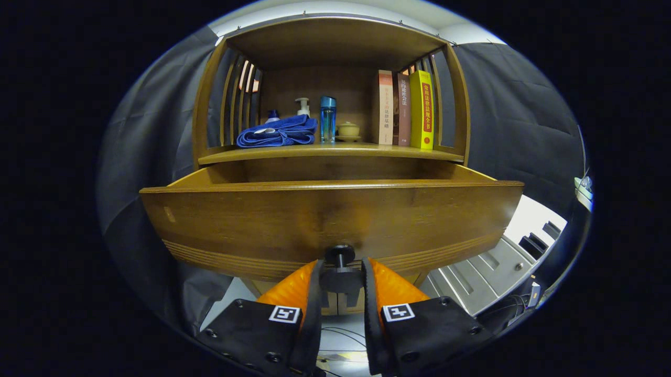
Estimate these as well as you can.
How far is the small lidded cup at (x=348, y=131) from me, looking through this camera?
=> The small lidded cup at (x=348, y=131) lies at roughly 513 mm from the camera.
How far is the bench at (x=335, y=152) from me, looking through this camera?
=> The bench at (x=335, y=152) lies at roughly 267 mm from the camera.
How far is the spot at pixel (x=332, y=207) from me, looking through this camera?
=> The spot at pixel (x=332, y=207) lies at roughly 136 mm from the camera.
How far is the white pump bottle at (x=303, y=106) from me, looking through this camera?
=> The white pump bottle at (x=303, y=106) lies at roughly 506 mm from the camera.
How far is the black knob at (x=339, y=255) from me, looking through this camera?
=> The black knob at (x=339, y=255) lies at roughly 142 mm from the camera.
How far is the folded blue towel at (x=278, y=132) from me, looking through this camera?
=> The folded blue towel at (x=278, y=132) lies at roughly 339 mm from the camera.
